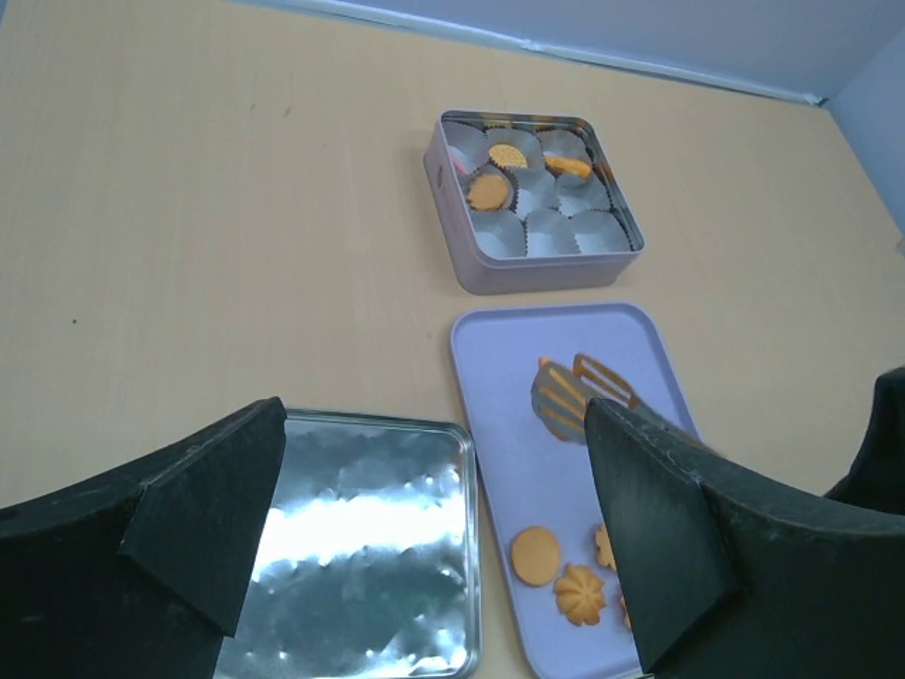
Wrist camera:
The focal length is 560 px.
Prompt: Forward distance along the approach axis, fingertips to the lavender tray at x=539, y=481 (metres)? No need to be exact. Just the number.
Response: 0.12

Prompt: what's the side-to-side gap from the fingers to the lavender tray
Measure in metres. No need to be exact. Just the number. Positive means right.
Response: +0.07

